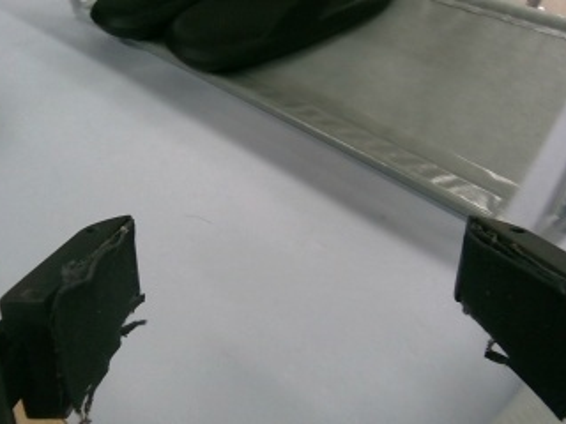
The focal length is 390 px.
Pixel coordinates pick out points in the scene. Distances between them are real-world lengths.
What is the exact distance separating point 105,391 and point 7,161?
205 mm

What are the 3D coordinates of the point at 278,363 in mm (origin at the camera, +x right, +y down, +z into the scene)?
(-3, 82, 208)

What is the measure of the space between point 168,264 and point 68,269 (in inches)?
6.97

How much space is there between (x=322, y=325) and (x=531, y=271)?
15.6cm

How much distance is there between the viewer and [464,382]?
20.3cm

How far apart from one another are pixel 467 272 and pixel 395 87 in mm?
270

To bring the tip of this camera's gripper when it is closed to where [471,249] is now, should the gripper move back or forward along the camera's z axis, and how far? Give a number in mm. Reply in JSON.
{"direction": "back", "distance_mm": 23}

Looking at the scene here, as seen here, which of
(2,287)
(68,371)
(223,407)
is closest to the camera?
(68,371)

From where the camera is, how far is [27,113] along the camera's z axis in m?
0.322

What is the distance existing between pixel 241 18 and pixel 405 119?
16.6cm

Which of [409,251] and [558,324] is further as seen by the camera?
[409,251]

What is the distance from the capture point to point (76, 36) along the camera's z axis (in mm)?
386

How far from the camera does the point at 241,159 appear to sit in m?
0.289

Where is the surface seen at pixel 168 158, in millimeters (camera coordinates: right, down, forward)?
(-88, -41, 291)

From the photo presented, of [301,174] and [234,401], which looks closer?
[234,401]

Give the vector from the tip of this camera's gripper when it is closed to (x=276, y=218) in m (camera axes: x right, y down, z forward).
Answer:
(-0.007, -0.002, 0.148)

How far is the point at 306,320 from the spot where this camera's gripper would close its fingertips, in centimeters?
12.2

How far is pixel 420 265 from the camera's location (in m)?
0.240

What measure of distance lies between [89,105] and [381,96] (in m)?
0.250

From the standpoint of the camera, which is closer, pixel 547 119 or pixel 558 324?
pixel 558 324

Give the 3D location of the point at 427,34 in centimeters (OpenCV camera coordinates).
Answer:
(13.7, -16.9, 37.1)

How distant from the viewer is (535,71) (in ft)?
1.107

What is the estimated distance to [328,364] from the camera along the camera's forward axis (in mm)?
208

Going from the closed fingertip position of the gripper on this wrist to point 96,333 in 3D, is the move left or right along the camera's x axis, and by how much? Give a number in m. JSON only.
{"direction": "left", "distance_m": 0.039}

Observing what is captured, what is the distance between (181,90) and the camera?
334 mm

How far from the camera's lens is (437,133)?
29.8 centimetres

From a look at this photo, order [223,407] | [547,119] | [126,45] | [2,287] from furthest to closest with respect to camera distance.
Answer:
[126,45] > [547,119] > [2,287] > [223,407]
